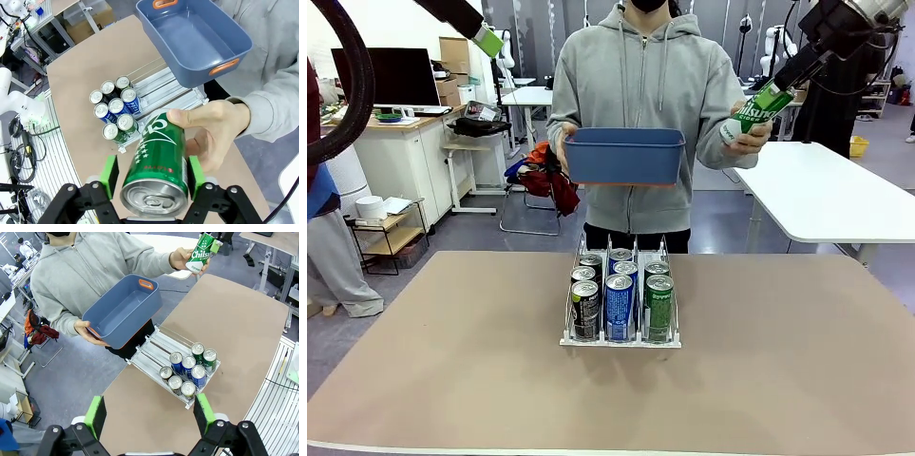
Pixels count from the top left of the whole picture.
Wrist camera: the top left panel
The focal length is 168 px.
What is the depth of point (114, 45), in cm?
78.2
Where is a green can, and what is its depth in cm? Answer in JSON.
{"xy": [159, 161], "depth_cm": 11.0}
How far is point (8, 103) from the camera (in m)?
0.63
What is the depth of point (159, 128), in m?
0.15
